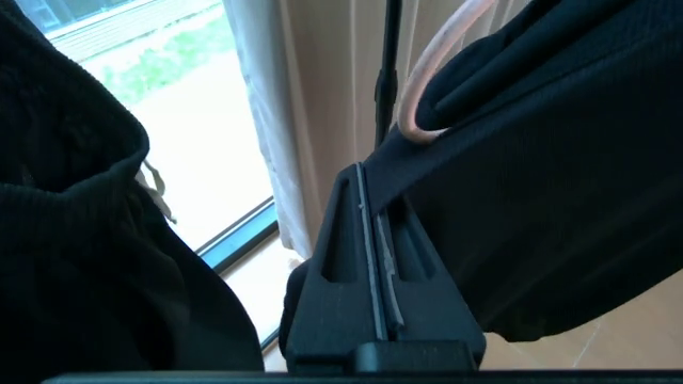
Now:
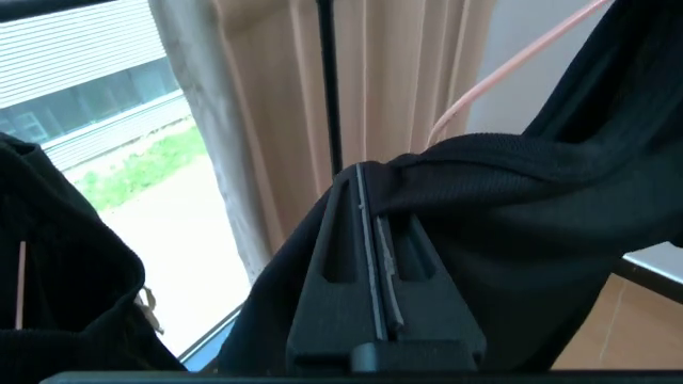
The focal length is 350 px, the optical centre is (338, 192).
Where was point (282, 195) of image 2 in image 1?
[315, 95]
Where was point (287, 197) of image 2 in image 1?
[321, 98]
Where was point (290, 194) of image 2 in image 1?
[325, 94]
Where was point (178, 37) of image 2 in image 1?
out of view
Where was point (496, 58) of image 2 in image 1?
out of view
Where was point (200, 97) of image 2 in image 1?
out of view
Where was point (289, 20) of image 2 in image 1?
out of view
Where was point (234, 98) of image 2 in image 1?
out of view
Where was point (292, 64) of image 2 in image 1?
out of view
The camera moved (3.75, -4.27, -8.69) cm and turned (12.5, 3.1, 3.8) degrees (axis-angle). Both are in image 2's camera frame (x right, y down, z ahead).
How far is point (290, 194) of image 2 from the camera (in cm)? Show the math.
Match in image 1: (325, 94)
Lens distortion: small
Corrected for the turn = (325, 94) rotated by (-12.5, -3.1, -3.8) degrees = (303, 174)
Disparity in y = 174 - 194 = -20 px
Pixels from centre = 174 - 192 = -18 px
Depth = (focal length × move down - pixels from centre × move ahead) / disparity = (350 × (-4.27) - (-18) × (-8.69)) / (-20) = (-1494.5 - 156.42) / (-20) = -1650.92 / (-20) = 82.5 cm
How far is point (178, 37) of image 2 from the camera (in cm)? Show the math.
Match in image 1: out of view, so can't triangulate
Depth ≈ 51.8 cm
